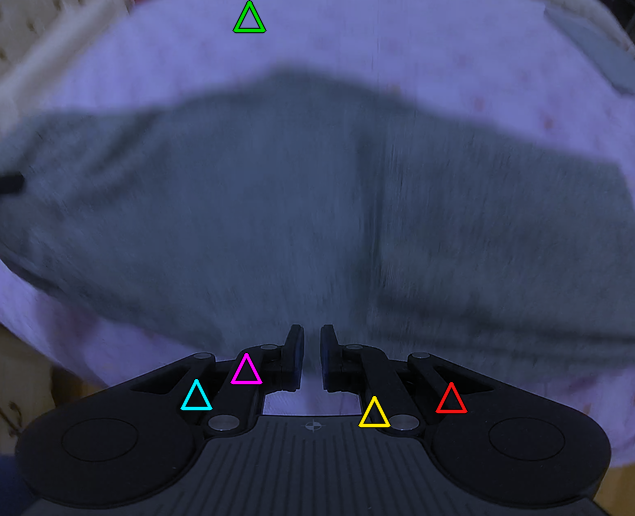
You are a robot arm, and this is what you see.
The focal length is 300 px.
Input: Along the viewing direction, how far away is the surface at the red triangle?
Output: 6.4 centimeters.
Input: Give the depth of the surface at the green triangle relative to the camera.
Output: 29.0 centimeters.
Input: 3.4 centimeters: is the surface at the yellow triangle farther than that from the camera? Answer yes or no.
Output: Yes.
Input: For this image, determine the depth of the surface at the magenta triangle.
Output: 8.0 centimeters.
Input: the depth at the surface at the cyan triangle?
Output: 7.1 centimeters.
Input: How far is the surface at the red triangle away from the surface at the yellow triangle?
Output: 2.0 centimeters.
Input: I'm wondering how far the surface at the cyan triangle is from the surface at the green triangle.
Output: 41.4 centimeters.
